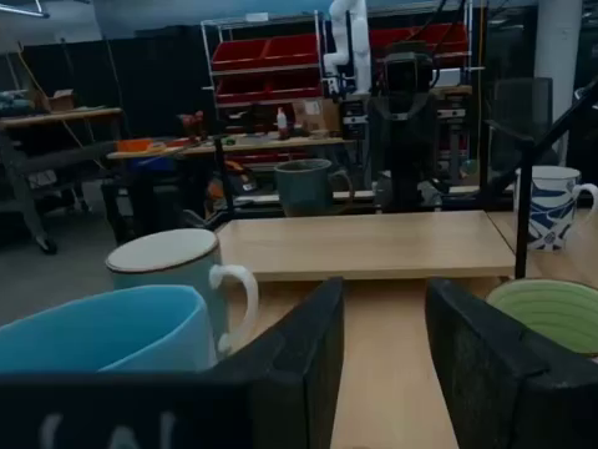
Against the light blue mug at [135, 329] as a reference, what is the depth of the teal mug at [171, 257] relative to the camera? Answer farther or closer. Farther
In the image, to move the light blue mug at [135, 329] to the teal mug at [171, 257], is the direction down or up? Up
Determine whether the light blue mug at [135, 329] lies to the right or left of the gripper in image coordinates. Left
